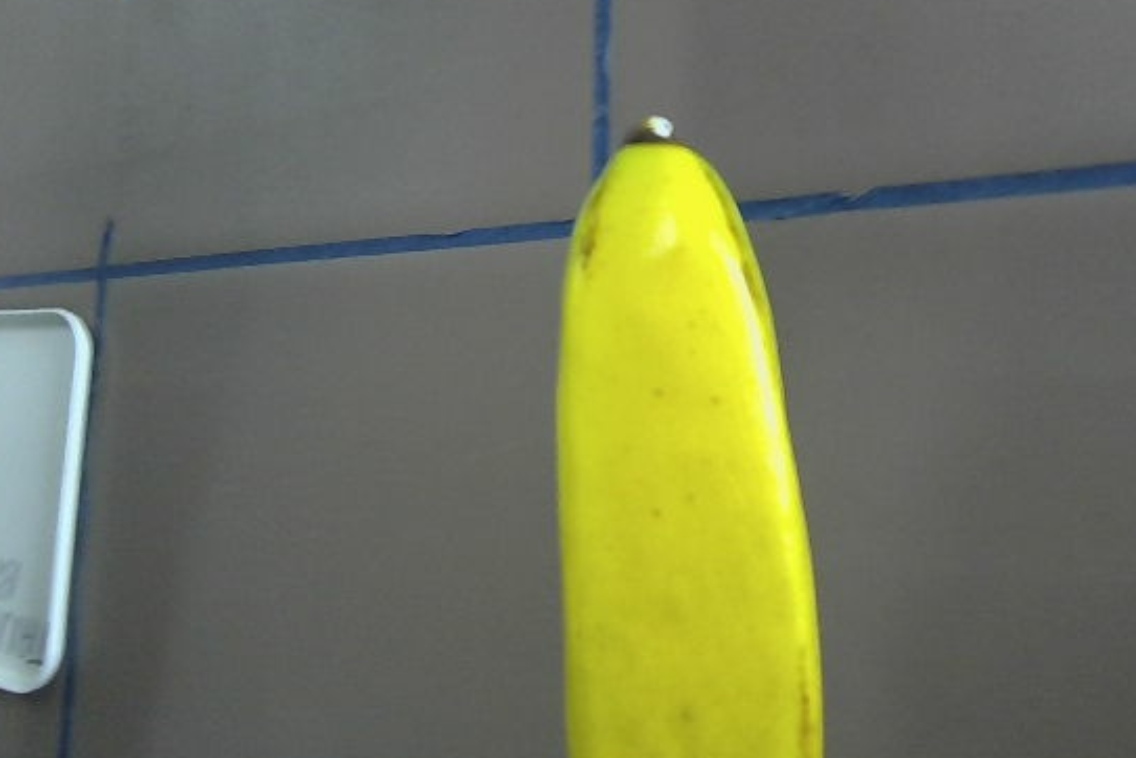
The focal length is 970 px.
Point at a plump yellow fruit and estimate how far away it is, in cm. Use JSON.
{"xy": [689, 612], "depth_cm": 13.2}
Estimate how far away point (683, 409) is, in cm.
13.7
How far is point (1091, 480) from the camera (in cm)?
38.2
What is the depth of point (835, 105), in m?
0.45
